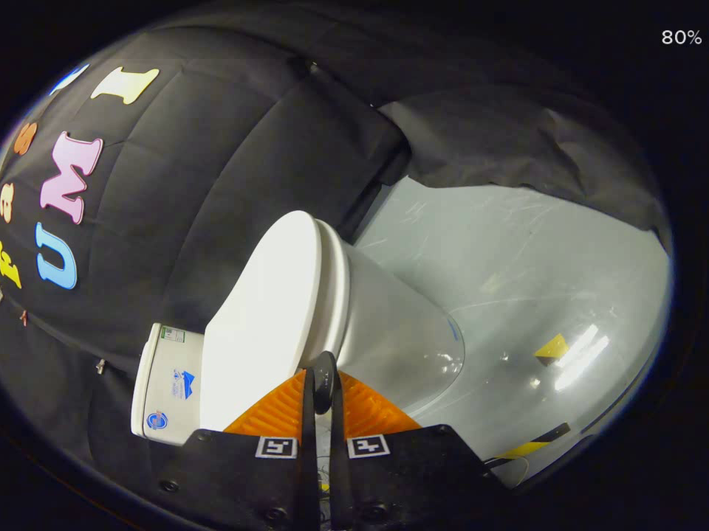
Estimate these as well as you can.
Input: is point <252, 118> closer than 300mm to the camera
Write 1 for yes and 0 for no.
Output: 0
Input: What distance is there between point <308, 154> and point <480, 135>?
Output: They're about 589mm apart.
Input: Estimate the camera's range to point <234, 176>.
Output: Somewhere near 669mm.
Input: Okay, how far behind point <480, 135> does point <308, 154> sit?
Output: My estimate is 222mm.
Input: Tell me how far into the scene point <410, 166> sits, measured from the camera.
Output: Approximately 928mm.
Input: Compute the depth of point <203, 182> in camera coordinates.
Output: Around 625mm.
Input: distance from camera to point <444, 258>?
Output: Roughly 700mm.
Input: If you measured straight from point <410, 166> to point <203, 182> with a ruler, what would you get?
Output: The distance is about 821mm.
